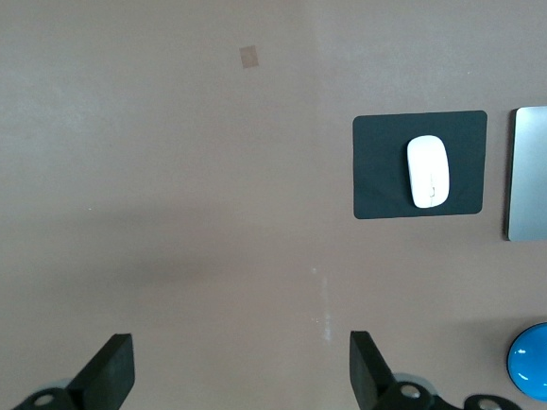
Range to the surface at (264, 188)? 580 millimeters
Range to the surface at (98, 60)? 537 millimeters
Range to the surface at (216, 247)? 599 millimeters
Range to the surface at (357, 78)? 549 millimeters
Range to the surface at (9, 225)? 586 millimeters
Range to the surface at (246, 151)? 568 millimeters
